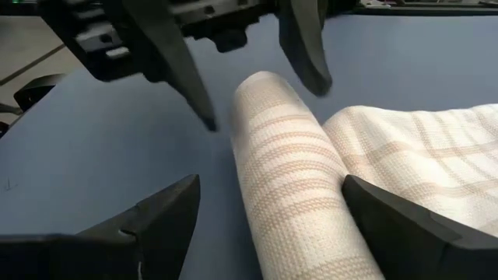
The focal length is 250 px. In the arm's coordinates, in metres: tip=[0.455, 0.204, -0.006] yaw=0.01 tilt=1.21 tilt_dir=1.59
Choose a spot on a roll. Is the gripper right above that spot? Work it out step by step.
Roll: at (288, 179)
Where the gripper would land: (273, 183)
Gap right in the image: about 0.005 m
Gap up in the image: about -0.006 m
Image right, in the arm's axes = (cos(yaw), sin(yaw)) = (cos(0.01), sin(0.01)) = (1.000, 0.010)
Image up, in the arm's axes = (-sin(yaw), cos(yaw)) = (-0.010, 1.000)
Move = gap right * image right + gap up * image up = 0.005 * (1.000, 0.010) + (-0.006) * (-0.010, 1.000) = (0.005, -0.006) m
Goal = tip + move = (0.455, 0.204) + (0.005, -0.006) = (0.460, 0.198) m
Length of the move = sqrt(0.005^2 + (-0.006)^2) = 0.008 m
Lined up (within 0.02 m)? 0.008 < 0.02, so yes
